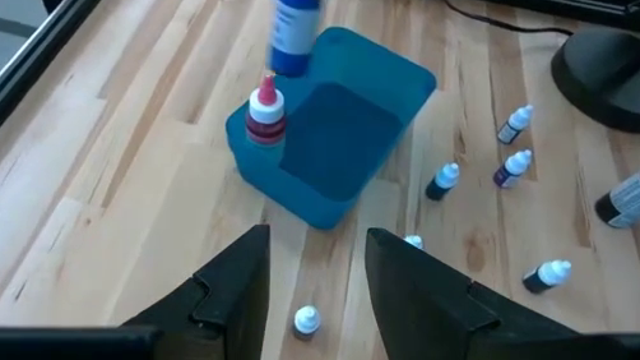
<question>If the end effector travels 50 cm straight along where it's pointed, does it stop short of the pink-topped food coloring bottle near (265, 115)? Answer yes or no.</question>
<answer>No.</answer>
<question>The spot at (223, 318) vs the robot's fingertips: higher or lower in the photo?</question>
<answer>Lower.</answer>
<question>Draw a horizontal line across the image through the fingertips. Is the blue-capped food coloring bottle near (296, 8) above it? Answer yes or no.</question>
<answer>Yes.</answer>
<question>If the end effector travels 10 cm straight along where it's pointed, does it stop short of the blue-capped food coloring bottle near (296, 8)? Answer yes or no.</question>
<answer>Yes.</answer>
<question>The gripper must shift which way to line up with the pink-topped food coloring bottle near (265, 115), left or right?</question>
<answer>Left.</answer>
